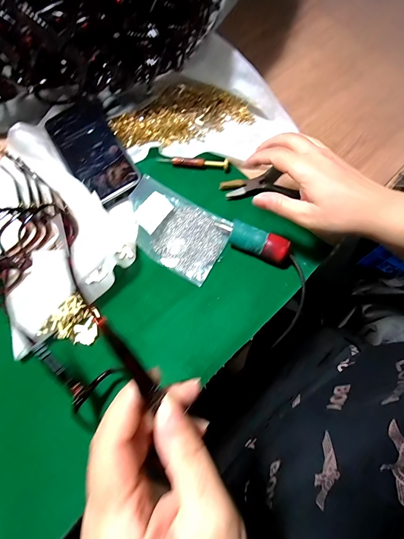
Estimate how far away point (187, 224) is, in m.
0.329
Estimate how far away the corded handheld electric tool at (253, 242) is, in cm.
33.1
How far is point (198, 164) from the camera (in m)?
0.380
